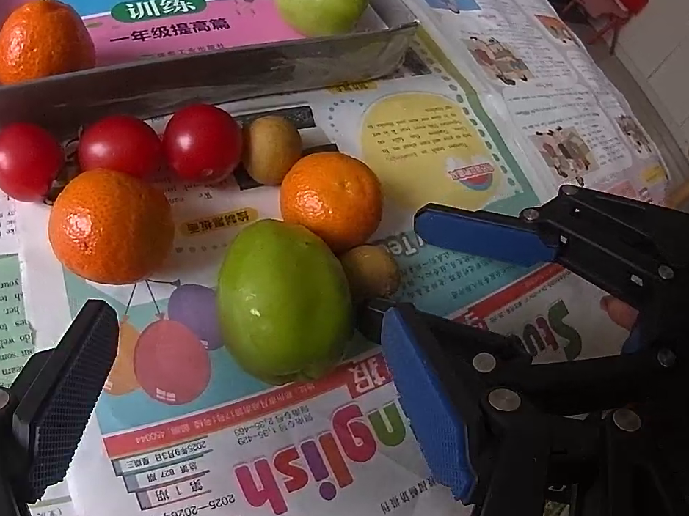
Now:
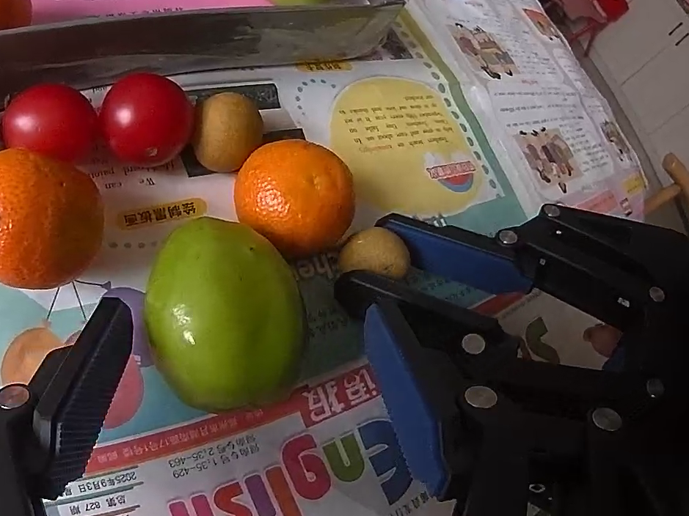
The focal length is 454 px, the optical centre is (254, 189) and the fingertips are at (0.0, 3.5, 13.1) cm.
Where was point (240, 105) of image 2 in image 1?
[281, 126]
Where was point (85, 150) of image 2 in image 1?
[151, 171]
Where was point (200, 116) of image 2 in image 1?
[248, 138]
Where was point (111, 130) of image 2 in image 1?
[173, 153]
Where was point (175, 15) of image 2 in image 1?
[218, 52]
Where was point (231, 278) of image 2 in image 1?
[289, 269]
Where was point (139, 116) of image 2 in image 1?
[196, 141]
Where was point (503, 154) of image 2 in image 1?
[520, 154]
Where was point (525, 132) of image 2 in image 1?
[541, 132]
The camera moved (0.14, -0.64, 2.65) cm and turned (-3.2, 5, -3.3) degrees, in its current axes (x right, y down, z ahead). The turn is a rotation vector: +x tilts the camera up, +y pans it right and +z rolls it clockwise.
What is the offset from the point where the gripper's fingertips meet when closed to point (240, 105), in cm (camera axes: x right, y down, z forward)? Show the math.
Match in image 1: (281, 126)
Lens distortion: small
With the camera's turn undone = (281, 126) rotated by (3.2, -5, 3.3) degrees = (246, 101)
Disparity in x = 246 - 240 = 6 px, too small to triangulate
Depth ~ 15.1 cm
Right of the camera = (x - centre x) * depth / focal length = (240 - 254) * 15.1 / 454 = -0.5 cm
Down from the camera = (y - centre y) * depth / focal length = (105 - 189) * 15.1 / 454 = -2.8 cm
Offset = (right, down, depth) - fingertips = (-0.5, -2.8, 15.1) - (0.0, 3.5, 13.1) = (-0.5, -6.3, 2.0) cm
Would closing now pinch that exact spot? no
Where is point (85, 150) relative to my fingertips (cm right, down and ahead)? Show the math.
Match in image 1: (151, 171)
Lens distortion: too large to triangulate
Depth ~ 13.4 cm
Right of the camera ~ -5.3 cm
Down from the camera ~ -1.2 cm
Offset = (right, down, depth) - fingertips = (-5.3, -1.2, 13.4) - (0.0, 3.5, 13.1) = (-5.3, -4.7, 0.3) cm
Would closing now pinch that exact spot? no
